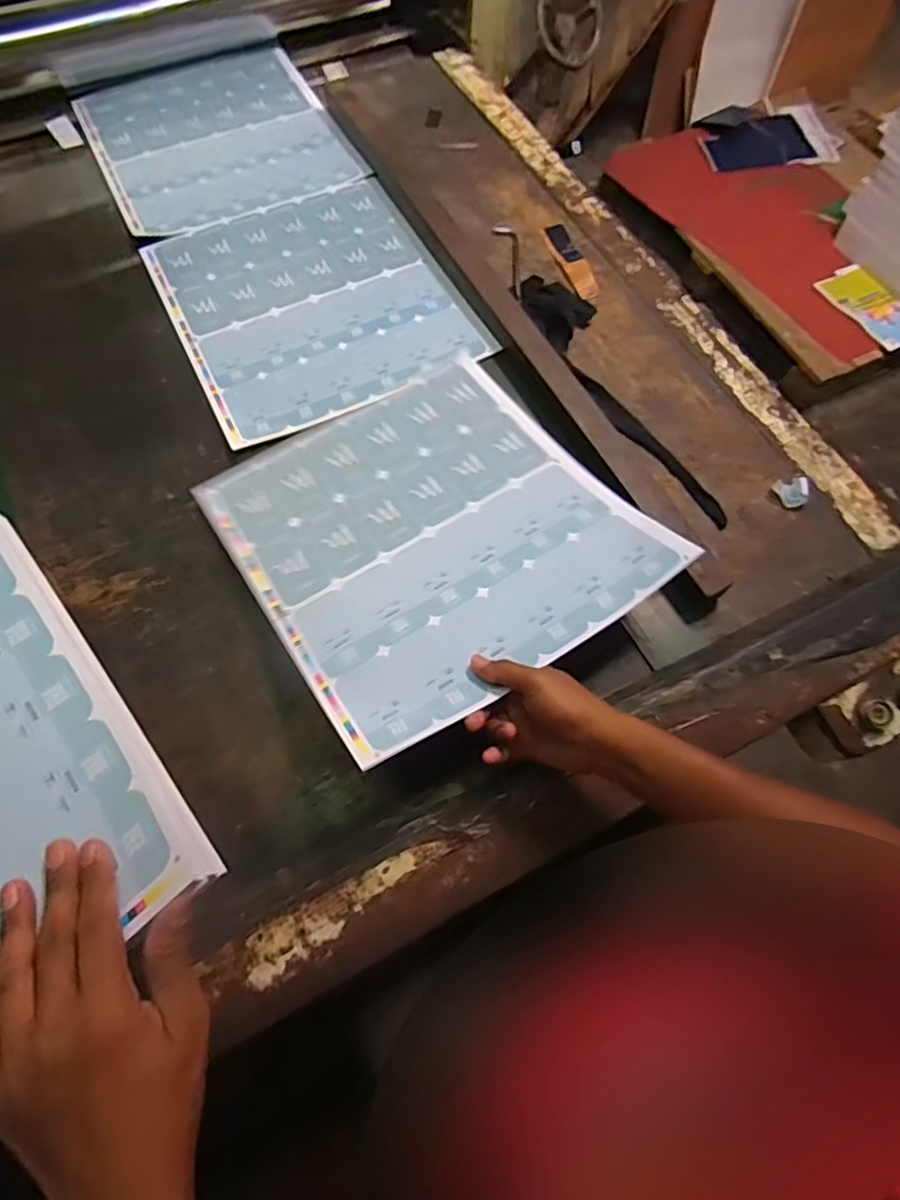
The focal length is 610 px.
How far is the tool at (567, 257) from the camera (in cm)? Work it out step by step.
Edge pixels: (547, 226), (595, 298)
True size parallel to the image plane ≈ 12.2 cm
Size in pixels = √((595 - 547)² + (298 - 226)²) = 87 px
Depth = focal length × true size / size in pixels = 610 × 12.2 / 87 = 85.5 cm
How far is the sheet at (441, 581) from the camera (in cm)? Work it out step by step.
Edge pixels: (351, 756), (699, 545)
True size parallel to the image plane ≈ 41.2 cm
Size in pixels = √((699 - 351)² + (756 - 545)²) = 407 px
Depth = focal length × true size / size in pixels = 610 × 41.2 / 407 = 61.7 cm
